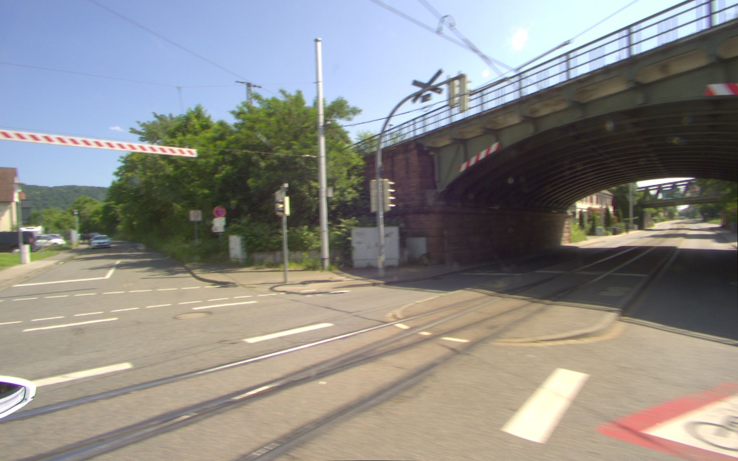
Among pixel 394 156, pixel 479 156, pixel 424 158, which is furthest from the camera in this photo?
pixel 394 156

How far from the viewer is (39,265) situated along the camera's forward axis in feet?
65.0

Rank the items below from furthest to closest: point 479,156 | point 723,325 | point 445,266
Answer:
point 445,266, point 479,156, point 723,325

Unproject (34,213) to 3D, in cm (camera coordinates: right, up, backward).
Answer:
(-6336, 433, -7144)

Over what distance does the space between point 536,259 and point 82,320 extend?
20186 millimetres

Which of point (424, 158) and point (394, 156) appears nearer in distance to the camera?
point (424, 158)

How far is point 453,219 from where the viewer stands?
1880cm

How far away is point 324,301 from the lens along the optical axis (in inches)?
363

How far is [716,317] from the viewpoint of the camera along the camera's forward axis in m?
6.71

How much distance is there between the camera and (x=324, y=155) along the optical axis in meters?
16.0

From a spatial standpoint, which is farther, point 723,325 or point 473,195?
point 473,195

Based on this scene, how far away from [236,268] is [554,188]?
21.3 m

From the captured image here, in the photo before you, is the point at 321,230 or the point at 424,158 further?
the point at 424,158

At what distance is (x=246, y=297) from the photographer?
10395 millimetres

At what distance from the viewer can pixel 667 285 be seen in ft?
34.2

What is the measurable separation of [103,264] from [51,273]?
3.56 m

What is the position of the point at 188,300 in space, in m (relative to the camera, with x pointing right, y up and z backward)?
(-4.83, -1.62, -10.06)

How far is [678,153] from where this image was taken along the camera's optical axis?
18665 millimetres

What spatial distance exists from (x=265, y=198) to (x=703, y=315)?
18.6m

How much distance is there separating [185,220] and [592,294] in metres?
31.8

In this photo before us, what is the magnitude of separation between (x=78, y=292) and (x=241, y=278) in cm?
481

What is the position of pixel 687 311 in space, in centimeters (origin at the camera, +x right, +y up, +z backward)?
(603, -135, -716)

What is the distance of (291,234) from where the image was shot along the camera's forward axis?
1926 centimetres
